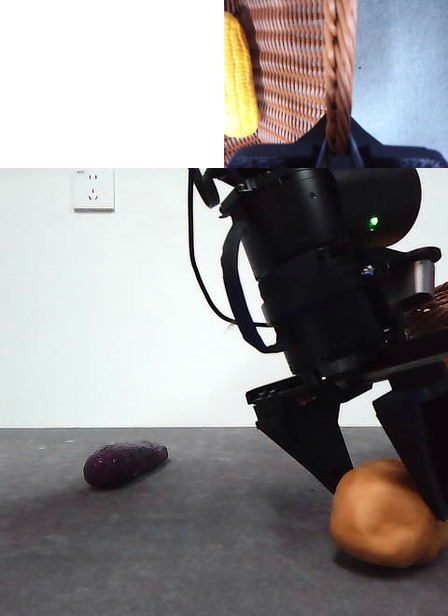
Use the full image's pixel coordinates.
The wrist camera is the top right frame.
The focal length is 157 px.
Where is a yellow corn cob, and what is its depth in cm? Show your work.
Location: (238, 77)
Edges: (241, 26), (241, 137)
Apparent size = 137 - 26 = 111 px
Physical size ~ 13.5 cm
Distance = focal length * physical size / apparent size = 157 * 13.5 / 111 = 19.1 cm
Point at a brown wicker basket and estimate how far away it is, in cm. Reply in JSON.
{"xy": [294, 70], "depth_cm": 18.1}
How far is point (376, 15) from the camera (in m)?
0.286
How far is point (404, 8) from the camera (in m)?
0.278
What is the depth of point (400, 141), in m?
0.318
